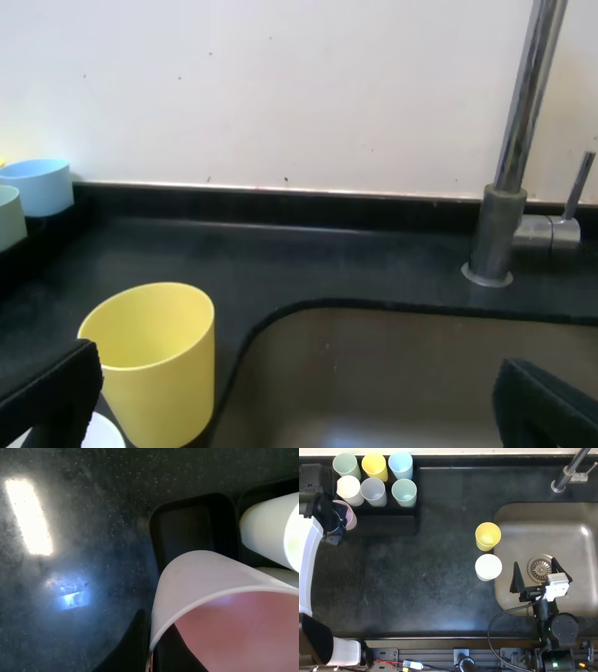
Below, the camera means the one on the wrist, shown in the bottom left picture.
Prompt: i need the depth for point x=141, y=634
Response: Approx. 0.078 m

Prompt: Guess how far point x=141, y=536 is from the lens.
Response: Approx. 0.230 m

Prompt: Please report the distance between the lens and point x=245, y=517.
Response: Approx. 0.223 m

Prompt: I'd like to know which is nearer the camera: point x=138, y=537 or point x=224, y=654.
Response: Point x=224, y=654

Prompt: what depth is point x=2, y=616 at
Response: Approx. 0.213 m

